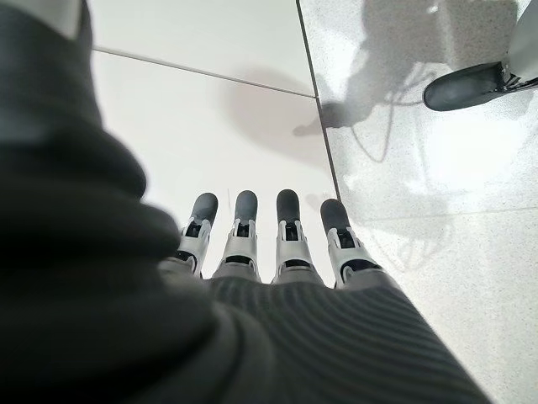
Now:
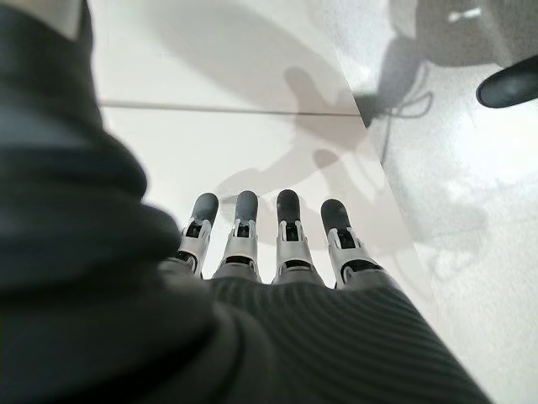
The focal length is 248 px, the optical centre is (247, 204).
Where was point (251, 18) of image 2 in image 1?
out of view
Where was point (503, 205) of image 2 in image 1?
[428, 201]
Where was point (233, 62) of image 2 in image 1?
[165, 19]
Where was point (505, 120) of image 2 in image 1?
[444, 123]
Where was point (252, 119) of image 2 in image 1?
[177, 79]
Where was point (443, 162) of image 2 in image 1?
[384, 156]
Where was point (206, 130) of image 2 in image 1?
[117, 80]
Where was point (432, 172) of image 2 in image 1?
[374, 163]
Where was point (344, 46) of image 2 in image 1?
[315, 27]
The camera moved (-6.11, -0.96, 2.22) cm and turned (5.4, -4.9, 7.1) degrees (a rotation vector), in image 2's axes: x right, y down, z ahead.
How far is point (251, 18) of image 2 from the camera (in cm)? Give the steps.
Same point in image 1: out of view, so can't triangulate
Estimated depth ≈ 27.6 cm
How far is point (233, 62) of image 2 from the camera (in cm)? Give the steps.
Same point in image 1: (165, 19)
Lens distortion: small
With the camera's turn undone = (165, 19) rotated by (-5.4, 4.9, -7.1) degrees = (173, 66)
Parallax in x = 173 - 233 = -60 px
Pixels from centre = 173 - 247 = -74 px
Depth = (focal length * move right - pixels from centre * move ahead) / parallax = (248 * (-6.11) - (-74) * 2.22) / (-60) = (-1515.28 - (-164.28)) / (-60) = -1351 / (-60) = 22.5 cm
